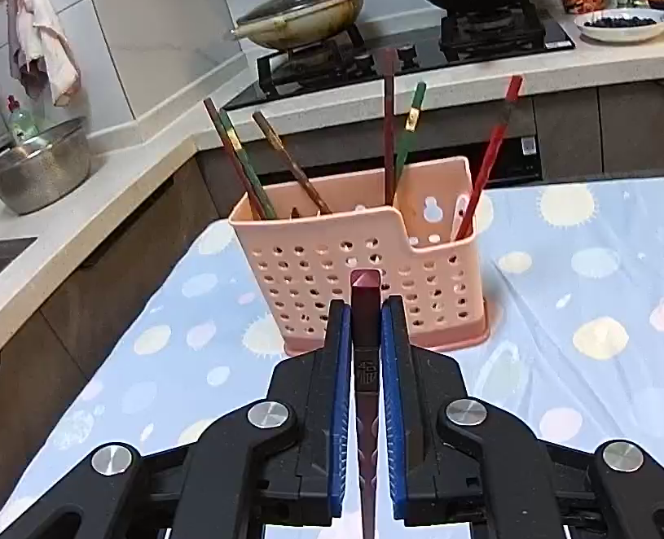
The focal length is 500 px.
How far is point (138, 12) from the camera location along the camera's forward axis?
101.8cm

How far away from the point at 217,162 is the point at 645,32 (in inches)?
35.04

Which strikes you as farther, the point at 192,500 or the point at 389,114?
the point at 389,114

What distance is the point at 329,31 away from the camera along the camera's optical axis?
1.051 m

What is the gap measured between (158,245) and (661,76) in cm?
95.7

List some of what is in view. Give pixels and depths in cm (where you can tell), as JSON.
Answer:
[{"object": "dark maroon chopstick", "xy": [367, 427]}, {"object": "pink perforated basket", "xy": [307, 291], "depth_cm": 40.9}]

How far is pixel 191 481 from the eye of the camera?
6.9cm

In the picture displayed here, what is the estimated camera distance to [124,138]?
1056 millimetres

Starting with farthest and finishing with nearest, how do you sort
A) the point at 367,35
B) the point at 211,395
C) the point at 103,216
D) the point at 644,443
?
the point at 367,35 → the point at 103,216 → the point at 211,395 → the point at 644,443

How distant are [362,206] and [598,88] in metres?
0.588

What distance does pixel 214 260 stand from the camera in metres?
0.645

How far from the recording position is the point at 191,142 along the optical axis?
3.282ft

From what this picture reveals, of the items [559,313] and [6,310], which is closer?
[559,313]

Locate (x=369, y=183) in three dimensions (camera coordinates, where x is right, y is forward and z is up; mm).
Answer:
(30, 405, 69)

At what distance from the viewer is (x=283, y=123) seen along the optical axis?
3.051ft

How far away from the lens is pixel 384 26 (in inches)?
50.92

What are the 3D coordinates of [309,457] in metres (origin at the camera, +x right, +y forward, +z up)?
(-0.004, 0.079, -0.031)

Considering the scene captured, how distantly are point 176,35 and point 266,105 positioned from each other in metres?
0.393
